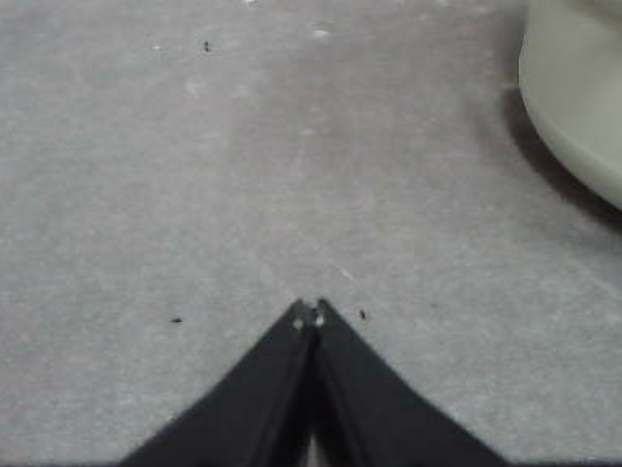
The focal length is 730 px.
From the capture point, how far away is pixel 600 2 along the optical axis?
0.869 feet

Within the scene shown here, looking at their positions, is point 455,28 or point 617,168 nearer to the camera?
point 617,168

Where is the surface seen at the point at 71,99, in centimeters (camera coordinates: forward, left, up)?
(42.2, 13.9, 7.8)

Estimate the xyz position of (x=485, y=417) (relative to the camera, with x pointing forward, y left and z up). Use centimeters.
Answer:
(24.8, -5.8, -6.1)

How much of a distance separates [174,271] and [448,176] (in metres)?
0.139

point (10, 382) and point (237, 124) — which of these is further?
point (237, 124)

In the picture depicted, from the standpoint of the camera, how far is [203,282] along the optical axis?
0.988 ft

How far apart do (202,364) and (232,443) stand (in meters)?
0.188

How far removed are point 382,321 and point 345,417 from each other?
0.634 ft

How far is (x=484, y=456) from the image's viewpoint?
0.082 m

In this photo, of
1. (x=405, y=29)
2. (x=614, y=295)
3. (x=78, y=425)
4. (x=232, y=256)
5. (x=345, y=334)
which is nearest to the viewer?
(x=345, y=334)

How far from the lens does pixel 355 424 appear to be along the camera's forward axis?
0.088 m

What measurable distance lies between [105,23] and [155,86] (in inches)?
4.21

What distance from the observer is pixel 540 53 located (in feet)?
1.061

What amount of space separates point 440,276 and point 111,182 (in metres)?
0.165

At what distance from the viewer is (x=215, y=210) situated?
0.338m

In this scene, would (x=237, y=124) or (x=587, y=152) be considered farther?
(x=237, y=124)

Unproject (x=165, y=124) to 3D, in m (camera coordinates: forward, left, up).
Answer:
(0.397, 0.080, 0.060)

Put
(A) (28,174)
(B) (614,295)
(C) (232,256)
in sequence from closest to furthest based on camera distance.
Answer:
(B) (614,295) → (C) (232,256) → (A) (28,174)

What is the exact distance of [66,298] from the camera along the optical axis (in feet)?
0.968

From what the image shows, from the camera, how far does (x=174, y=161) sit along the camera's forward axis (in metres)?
0.369

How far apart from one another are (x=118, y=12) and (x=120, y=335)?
12.57 inches

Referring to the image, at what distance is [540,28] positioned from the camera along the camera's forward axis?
0.319 m
